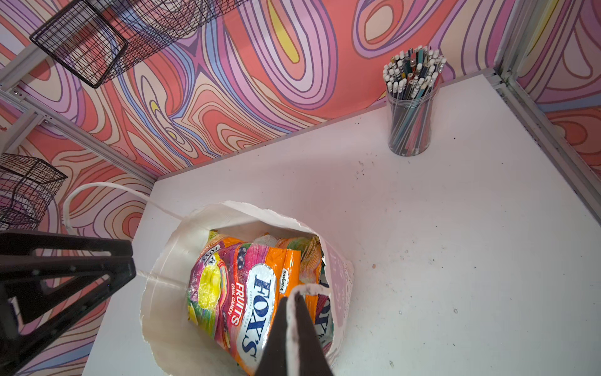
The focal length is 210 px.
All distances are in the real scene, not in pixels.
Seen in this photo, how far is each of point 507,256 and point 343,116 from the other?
46.4 cm

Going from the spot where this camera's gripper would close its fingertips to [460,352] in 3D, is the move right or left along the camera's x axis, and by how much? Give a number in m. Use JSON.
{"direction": "right", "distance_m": 0.249}

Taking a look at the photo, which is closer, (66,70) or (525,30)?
(525,30)

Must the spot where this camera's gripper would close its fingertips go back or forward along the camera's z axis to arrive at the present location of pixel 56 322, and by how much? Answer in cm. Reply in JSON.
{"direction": "forward", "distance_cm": 3.6}

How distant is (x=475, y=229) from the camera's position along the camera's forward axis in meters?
0.36

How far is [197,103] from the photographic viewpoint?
0.63 m

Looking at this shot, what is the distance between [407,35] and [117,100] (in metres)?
0.79

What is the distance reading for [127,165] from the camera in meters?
0.83

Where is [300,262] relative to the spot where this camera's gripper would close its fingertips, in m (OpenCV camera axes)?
(0.014, 0.024, 0.129)

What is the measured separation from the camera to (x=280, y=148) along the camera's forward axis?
0.66m

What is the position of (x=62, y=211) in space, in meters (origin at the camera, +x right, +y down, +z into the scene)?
(-0.695, 0.069, 0.647)

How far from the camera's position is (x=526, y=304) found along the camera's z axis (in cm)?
29.7

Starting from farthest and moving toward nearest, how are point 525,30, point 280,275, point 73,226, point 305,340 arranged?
point 73,226
point 525,30
point 280,275
point 305,340

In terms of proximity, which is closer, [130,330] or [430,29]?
[430,29]

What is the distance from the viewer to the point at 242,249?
9.70 inches

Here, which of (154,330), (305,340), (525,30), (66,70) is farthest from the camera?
(66,70)

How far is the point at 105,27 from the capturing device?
46.4 centimetres

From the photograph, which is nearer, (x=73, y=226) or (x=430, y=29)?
(x=430, y=29)

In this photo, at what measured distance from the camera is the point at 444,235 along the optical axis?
1.224 feet

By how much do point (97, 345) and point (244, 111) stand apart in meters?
0.75

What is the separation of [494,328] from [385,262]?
0.16 m

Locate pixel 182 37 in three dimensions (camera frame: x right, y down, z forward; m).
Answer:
(-0.245, -0.329, 0.491)

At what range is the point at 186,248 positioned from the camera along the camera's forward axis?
292mm

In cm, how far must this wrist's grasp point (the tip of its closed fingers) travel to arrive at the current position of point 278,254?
13.0

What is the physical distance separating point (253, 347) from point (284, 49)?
0.55m

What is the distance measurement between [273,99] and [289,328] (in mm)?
606

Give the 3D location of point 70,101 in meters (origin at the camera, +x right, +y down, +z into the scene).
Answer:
(-0.653, -0.243, 0.630)
